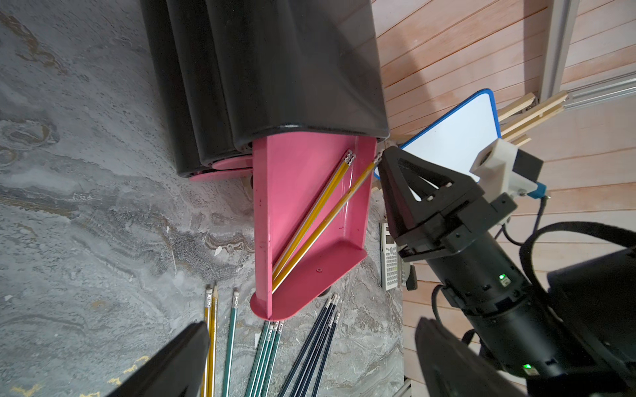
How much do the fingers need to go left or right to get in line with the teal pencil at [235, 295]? 3.9 inches left
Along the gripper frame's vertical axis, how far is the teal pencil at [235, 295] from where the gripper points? 5.5 inches down
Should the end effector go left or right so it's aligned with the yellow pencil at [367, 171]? right
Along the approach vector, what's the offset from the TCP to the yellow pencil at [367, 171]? 7.2 inches
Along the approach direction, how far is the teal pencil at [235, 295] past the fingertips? 5.6 inches
